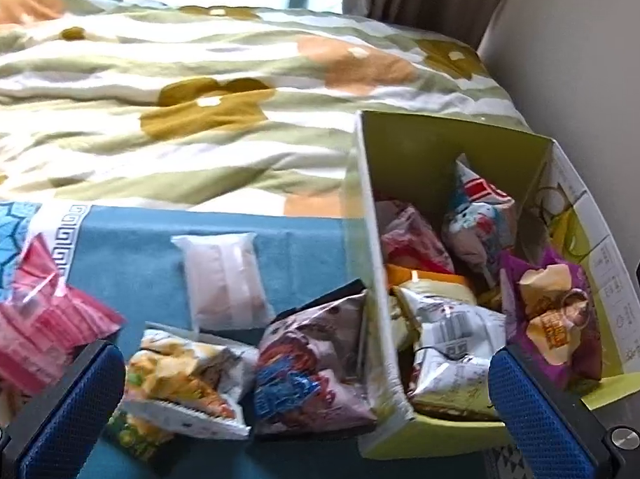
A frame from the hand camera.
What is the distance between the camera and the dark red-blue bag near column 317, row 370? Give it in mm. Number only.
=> 299
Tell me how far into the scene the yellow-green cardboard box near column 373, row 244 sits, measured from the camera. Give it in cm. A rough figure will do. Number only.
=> 32
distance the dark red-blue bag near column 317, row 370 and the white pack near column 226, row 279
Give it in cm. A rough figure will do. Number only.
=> 13
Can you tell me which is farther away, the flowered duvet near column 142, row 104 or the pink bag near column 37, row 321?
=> flowered duvet
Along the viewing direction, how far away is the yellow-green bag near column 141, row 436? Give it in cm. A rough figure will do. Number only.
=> 30
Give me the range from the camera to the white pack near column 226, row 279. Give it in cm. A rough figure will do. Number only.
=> 39
